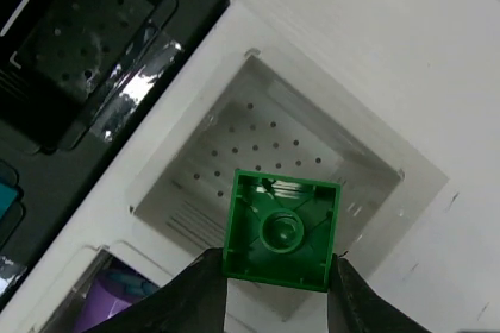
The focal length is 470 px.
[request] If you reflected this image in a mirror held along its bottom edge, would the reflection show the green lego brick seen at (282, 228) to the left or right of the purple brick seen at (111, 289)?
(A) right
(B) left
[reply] A
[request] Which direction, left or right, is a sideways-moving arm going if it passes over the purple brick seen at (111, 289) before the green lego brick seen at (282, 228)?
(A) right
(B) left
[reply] A
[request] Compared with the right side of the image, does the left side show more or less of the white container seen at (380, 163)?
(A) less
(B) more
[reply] A
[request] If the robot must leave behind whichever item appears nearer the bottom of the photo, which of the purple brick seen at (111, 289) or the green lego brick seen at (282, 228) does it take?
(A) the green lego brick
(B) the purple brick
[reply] A
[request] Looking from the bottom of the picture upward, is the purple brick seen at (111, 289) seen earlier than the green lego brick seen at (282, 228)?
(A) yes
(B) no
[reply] A
